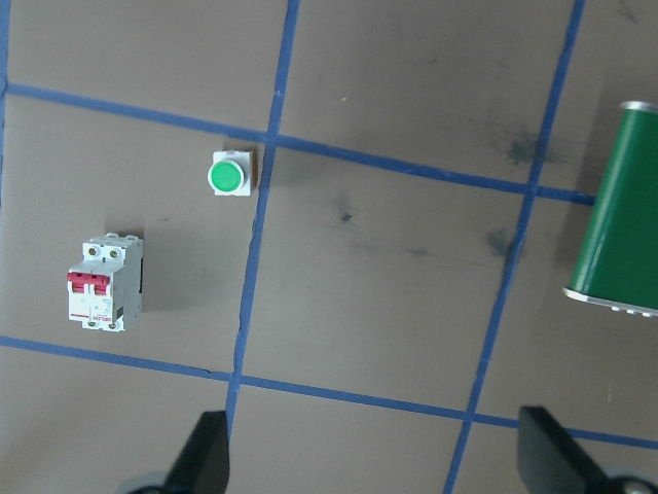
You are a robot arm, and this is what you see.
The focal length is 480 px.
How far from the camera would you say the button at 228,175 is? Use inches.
14.5
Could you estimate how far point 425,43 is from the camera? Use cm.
41.1
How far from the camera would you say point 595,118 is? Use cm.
42.8
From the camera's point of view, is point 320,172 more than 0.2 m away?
yes
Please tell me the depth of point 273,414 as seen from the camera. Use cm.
48.4
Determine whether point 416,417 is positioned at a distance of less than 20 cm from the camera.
no
